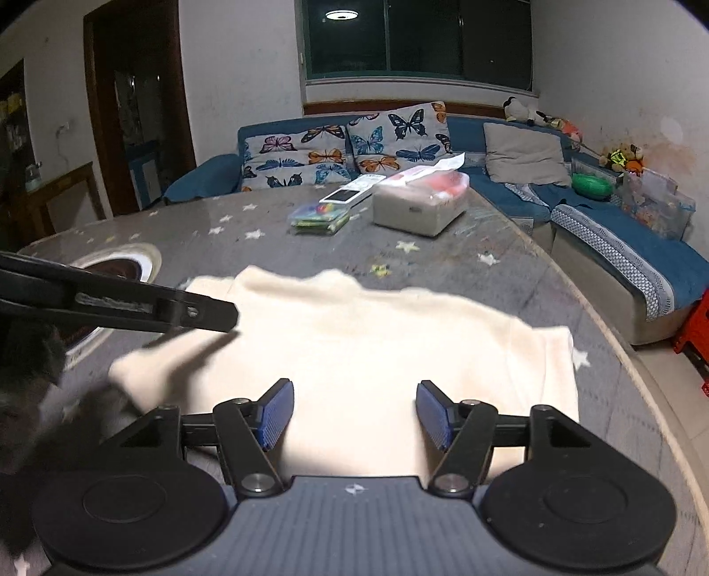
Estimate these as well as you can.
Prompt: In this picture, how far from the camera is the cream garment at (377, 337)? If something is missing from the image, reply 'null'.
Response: 8.0 inches

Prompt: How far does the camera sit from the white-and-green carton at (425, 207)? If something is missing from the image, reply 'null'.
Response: null

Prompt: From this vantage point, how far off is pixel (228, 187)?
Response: 61.6 inches

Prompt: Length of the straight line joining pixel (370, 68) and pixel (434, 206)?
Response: 105.1 inches

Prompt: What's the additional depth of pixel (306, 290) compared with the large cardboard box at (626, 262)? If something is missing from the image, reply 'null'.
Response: null

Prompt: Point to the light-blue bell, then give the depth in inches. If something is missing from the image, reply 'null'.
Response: null

